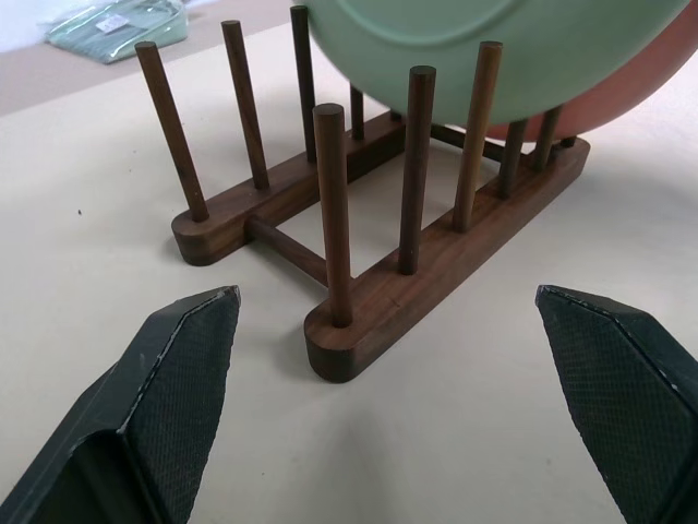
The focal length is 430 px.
I need to know which is nearer the camera, pixel [491, 102] or pixel [370, 92].
(a) pixel [370, 92]
(b) pixel [491, 102]
(b) pixel [491, 102]
Relative to the camera, is pixel [520, 171] nearer than pixel [172, 147]?
(a) Yes
(b) No
(b) No
Give me the depth of pixel [157, 369].
(a) 6.4 centimeters
(b) 4.1 centimeters
(a) 6.4 centimeters
how far apart pixel [157, 369] and pixel [520, 171]
(a) 21.2 centimeters
(b) 10.2 centimeters
(c) 30.6 centimeters
(d) 14.7 centimeters
(a) 21.2 centimeters
Compute the depth of pixel [311, 286] in camera coordinates.
(a) 5.4 centimeters
(b) 2.8 centimeters
(c) 19.4 centimeters
(d) 10.2 centimeters
(c) 19.4 centimeters
